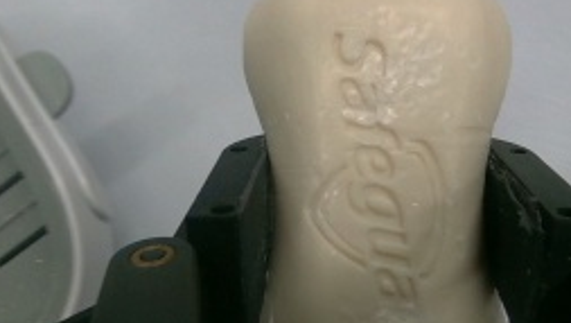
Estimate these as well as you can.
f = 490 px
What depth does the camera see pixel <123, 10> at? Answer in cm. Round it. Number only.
19
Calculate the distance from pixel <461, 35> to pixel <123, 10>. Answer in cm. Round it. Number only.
15
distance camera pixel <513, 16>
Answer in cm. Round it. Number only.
19
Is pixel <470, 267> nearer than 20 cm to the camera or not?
Yes.
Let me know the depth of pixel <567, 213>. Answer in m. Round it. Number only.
0.07
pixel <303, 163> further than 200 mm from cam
No.
